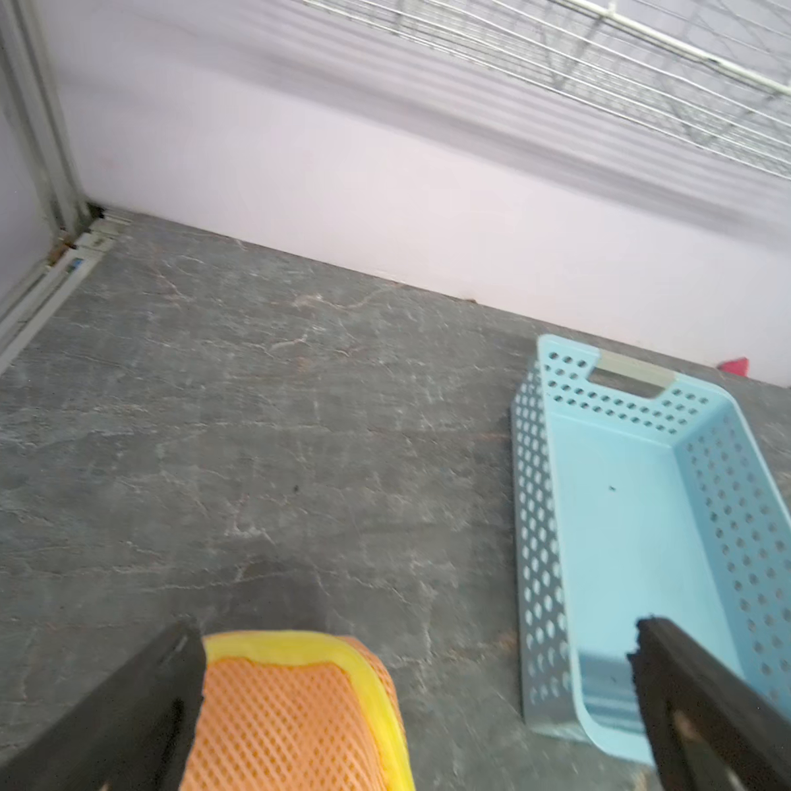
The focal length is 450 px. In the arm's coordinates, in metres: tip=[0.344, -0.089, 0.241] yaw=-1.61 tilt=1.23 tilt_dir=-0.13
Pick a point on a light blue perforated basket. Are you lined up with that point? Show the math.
Light blue perforated basket: pixel (656, 528)
Going straight down, the gripper lands at: (339, 727)
Offset right in the picture ≈ 0.292 m
Offset up in the picture ≈ 0.167 m
Picture right, in the arm's axes = (cos(yaw), sin(yaw)) = (cos(-1.61), sin(-1.61)) = (-0.039, -0.999)
Picture up, in the arm's axes = (-sin(yaw), cos(yaw)) = (0.999, -0.039)
Move = offset right × picture right + offset up × picture up = 0.292 × (-0.039, -0.999) + 0.167 × (0.999, -0.039) = (0.155, -0.298) m
Goal = tip + move = (0.344, -0.089) + (0.155, -0.298) = (0.499, -0.387) m
Length of the move = √(0.155² + (-0.298)²) = 0.336 m
Lined up (within 0.02 m)? 0.336 ≥ 0.02, so no
